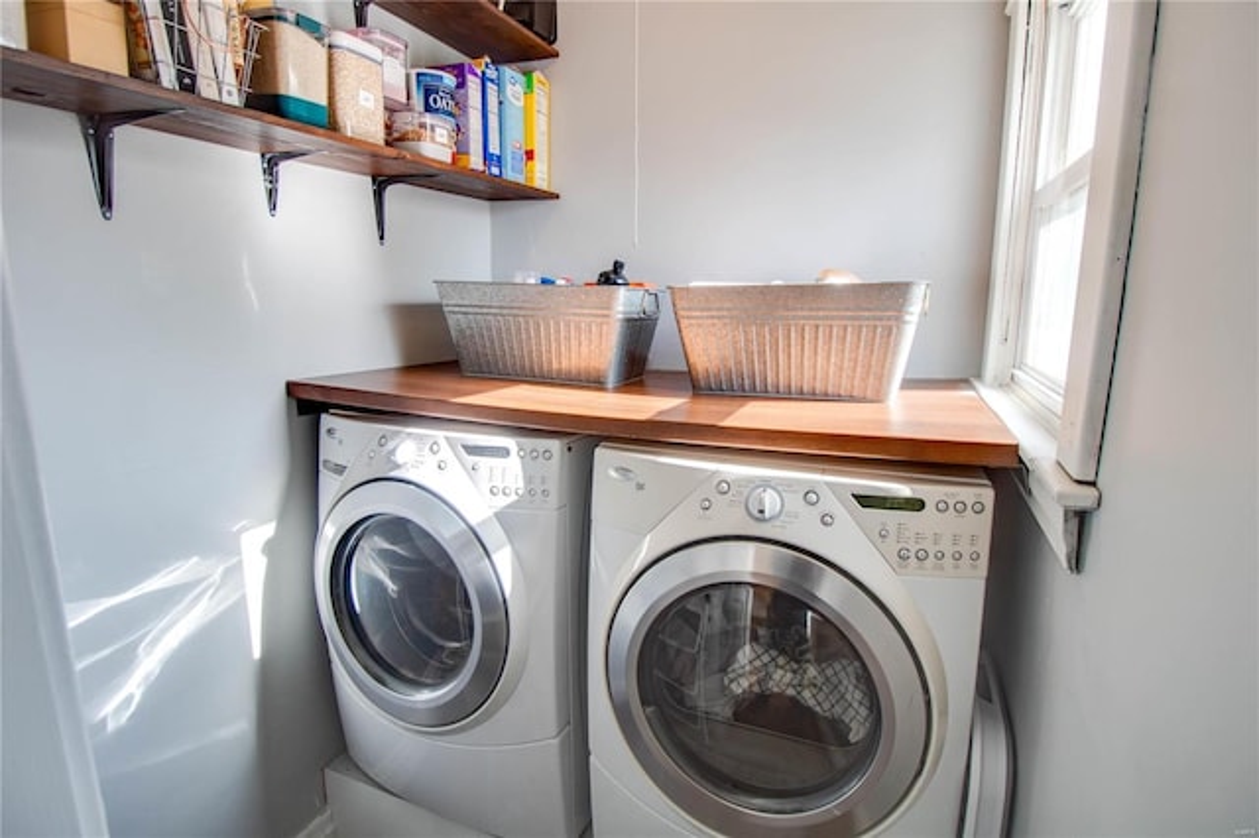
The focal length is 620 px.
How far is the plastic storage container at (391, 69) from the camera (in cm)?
141.2
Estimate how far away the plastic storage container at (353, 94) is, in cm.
124.5
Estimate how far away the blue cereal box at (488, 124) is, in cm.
164.6
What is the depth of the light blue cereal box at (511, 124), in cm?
171.7
